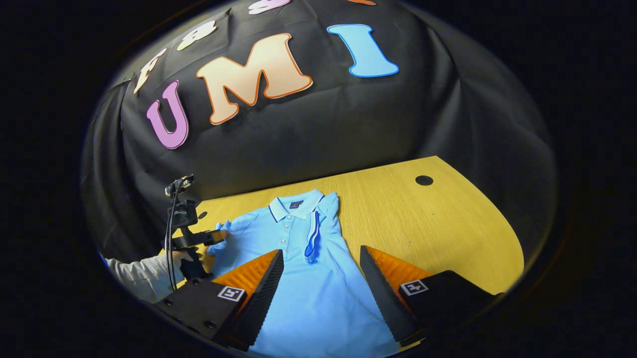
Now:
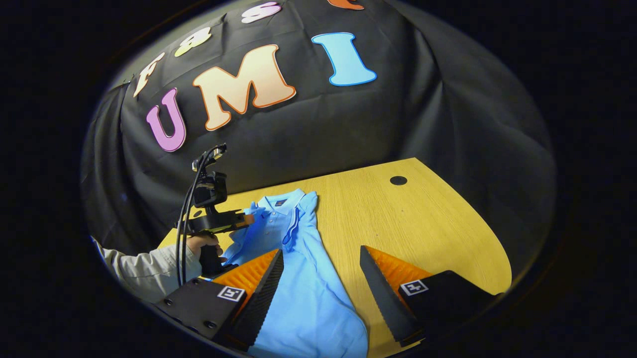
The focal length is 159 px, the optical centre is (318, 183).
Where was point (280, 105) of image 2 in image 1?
[295, 96]
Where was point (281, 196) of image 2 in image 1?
[296, 197]
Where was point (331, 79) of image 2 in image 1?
[351, 70]
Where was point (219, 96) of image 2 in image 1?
[225, 87]
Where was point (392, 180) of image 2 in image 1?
[417, 180]
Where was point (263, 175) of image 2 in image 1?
[275, 174]
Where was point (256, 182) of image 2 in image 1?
[267, 181]
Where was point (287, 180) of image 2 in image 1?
[302, 178]
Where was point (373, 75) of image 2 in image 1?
[395, 68]
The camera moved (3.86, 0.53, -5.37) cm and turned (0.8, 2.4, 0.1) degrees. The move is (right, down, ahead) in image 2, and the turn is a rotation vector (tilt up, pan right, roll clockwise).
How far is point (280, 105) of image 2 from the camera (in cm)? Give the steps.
Same point in image 1: (295, 96)
Lens distortion: too large to triangulate
Estimated depth ≈ 44.2 cm
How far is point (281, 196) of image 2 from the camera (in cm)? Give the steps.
Same point in image 1: (296, 197)
Lens distortion: small
Corrected for the turn = (296, 197) rotated by (-0.8, -2.4, -0.1) degrees = (289, 199)
Parallax in x = 289 - 281 = 8 px, too small to triangulate
Estimated depth ≈ 52.0 cm
